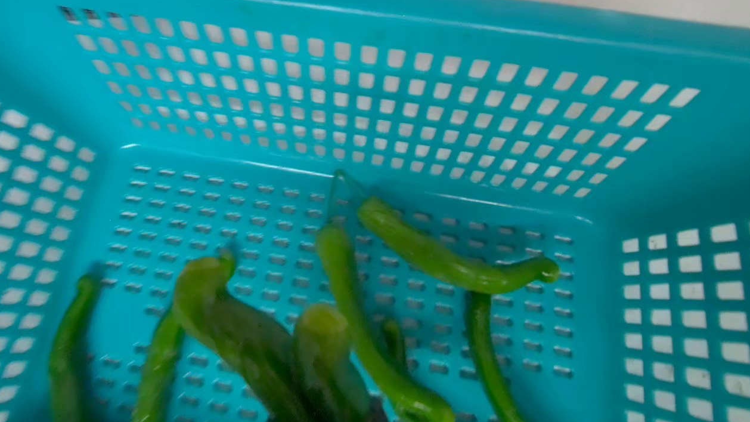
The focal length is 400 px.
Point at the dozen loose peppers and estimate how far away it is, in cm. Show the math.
Location: (456, 262)
Endpoints: (363, 223), (530, 282)
Span in pixels = sqrt((530 - 363)**2 + (282 - 223)**2) = 177 px
Actual span ~ 8.6 cm
Distance from the camera = focal length * actual span / span in pixels = 400 * 8.6 / 177 = 19.4 cm
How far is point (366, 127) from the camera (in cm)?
19.5
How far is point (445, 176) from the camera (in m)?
0.214
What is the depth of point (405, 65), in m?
0.158
